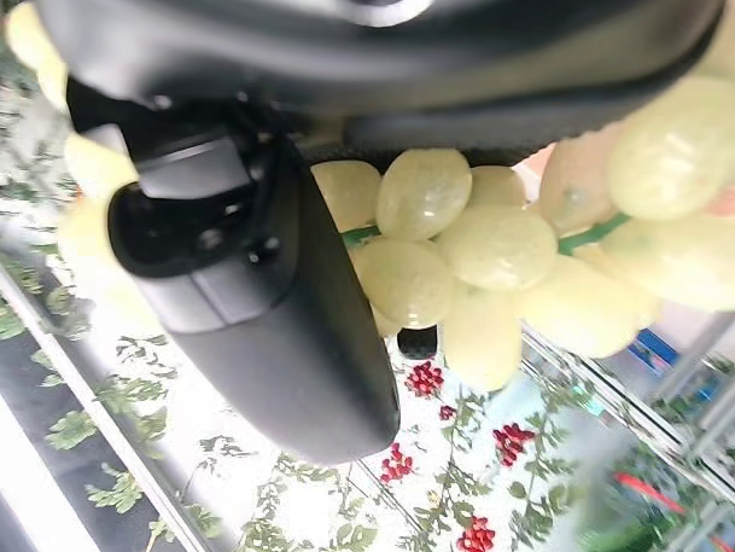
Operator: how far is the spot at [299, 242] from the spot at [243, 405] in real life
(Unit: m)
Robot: ~0.041 metres
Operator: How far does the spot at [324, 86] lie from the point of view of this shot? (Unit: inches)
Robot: ~2.1 inches
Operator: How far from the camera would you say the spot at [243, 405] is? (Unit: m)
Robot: ~0.078 metres
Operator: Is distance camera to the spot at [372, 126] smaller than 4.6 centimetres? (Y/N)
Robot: N
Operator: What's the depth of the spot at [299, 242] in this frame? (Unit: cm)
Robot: ~6.0 centimetres
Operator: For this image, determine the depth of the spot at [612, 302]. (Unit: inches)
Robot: ~3.7 inches
